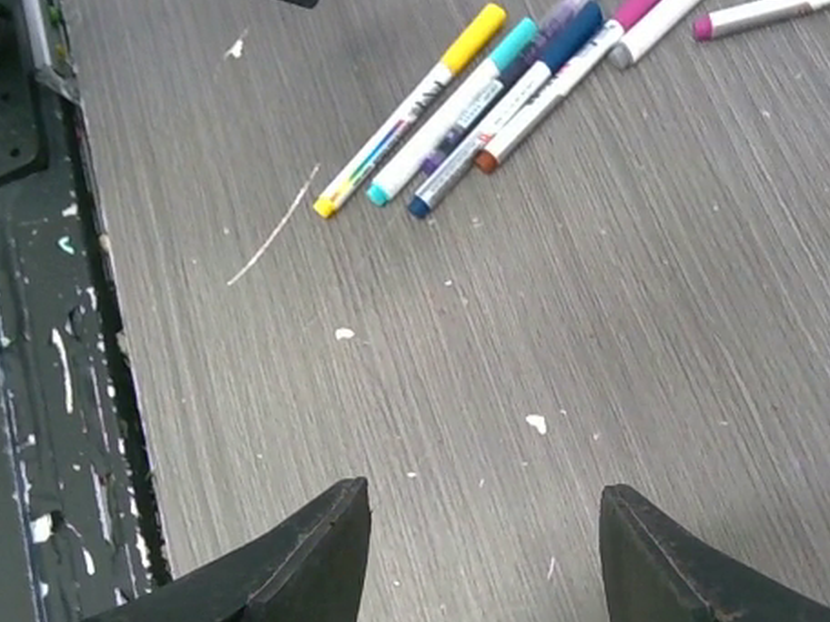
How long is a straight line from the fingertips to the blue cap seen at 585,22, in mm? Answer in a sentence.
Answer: That's about 299 mm.
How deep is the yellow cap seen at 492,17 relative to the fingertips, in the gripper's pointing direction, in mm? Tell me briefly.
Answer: 309 mm.
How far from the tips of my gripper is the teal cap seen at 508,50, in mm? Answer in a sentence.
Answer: The gap is 292 mm.
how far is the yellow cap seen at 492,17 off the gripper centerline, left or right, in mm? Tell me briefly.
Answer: Something like 2 mm right.
